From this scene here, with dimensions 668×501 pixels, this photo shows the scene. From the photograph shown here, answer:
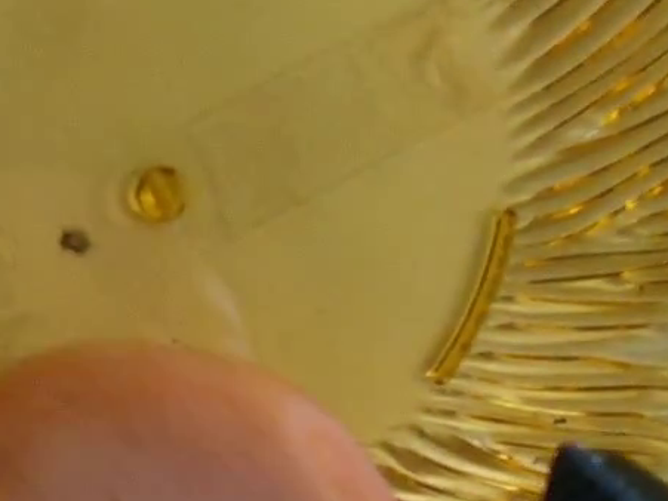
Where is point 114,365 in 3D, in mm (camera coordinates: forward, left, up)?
(165, 27, -14)

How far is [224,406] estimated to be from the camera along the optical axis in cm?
16.2

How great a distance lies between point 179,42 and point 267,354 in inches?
1.82

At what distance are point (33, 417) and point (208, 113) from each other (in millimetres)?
45

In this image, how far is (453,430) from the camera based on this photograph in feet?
0.651

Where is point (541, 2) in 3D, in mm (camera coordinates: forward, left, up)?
(180, -27, 33)

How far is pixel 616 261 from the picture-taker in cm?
19.8

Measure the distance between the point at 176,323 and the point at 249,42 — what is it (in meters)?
0.039

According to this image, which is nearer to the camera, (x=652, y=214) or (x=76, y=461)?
(x=76, y=461)

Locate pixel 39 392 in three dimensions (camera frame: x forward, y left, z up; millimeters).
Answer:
(161, 36, -17)

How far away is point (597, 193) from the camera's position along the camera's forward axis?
19.3 cm

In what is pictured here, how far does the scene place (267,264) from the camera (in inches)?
7.15

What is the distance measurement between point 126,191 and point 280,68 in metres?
0.025

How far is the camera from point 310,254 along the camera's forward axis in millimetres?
183

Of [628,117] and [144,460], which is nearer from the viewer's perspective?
[144,460]

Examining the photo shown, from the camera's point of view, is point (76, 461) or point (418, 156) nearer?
point (76, 461)

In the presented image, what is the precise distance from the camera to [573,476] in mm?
115

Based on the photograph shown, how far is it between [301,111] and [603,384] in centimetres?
6.3

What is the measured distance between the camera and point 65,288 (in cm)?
17.3

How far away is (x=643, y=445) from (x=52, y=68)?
0.104 meters

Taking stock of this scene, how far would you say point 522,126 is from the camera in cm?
18.7
